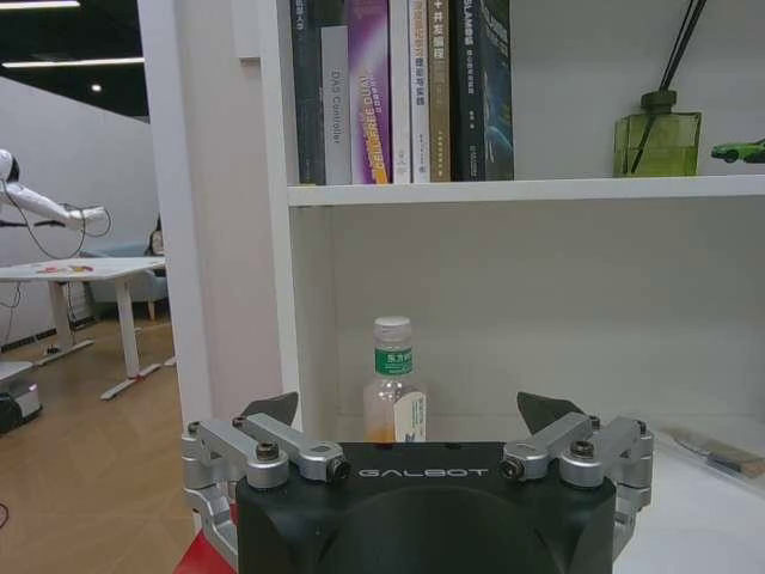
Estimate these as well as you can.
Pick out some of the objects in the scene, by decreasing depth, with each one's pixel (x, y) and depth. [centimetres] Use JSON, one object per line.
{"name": "gray sofa", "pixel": [150, 288], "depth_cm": 461.0}
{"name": "white table", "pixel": [120, 270], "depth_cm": 299.1}
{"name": "green glass diffuser bottle", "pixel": [659, 140], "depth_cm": 60.8}
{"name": "black book", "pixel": [494, 32], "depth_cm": 56.3}
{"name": "brown book", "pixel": [739, 459], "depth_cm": 55.9}
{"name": "white book", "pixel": [335, 55], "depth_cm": 49.6}
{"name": "white book", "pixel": [405, 144], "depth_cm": 49.5}
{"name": "clear plastic bottle", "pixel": [395, 408], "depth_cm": 49.4}
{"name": "white table", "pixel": [698, 520], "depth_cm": 48.1}
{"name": "purple book", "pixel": [367, 20], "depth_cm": 48.0}
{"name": "black book", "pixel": [467, 126], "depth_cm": 47.8}
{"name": "black book", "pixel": [305, 30], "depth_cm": 47.4}
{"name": "white book", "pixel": [417, 44], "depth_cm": 46.7}
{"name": "brown book", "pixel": [435, 38], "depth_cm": 45.6}

